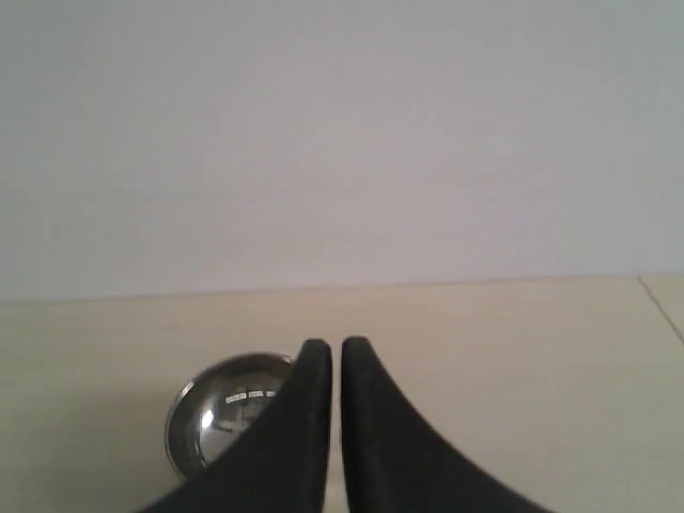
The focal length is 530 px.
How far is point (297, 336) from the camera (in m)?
0.61
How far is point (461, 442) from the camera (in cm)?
49.6
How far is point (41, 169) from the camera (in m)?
0.54
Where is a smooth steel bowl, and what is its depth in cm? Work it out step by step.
Location: (221, 401)
Edge pixels: (167, 454), (270, 354)
Apparent span = sqrt((270 - 167)^2 + (454 - 354)^2) = 144 px
Physical span ≈ 12.0 cm
Depth = focal length * physical span / apparent span = 530 * 12.0 / 144 = 44.2 cm
